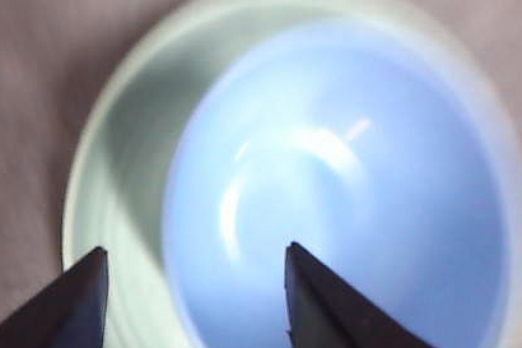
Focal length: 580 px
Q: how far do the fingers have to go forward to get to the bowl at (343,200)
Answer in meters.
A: 0.122
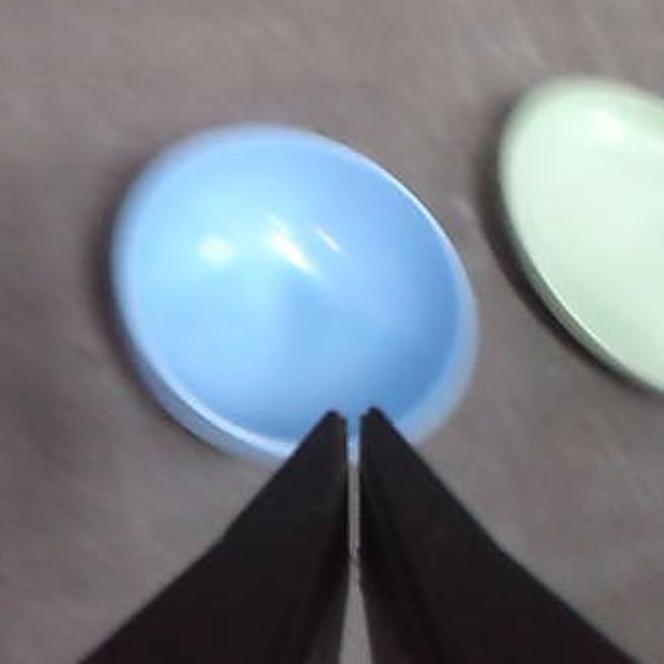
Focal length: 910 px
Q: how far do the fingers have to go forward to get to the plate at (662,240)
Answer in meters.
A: 0.371
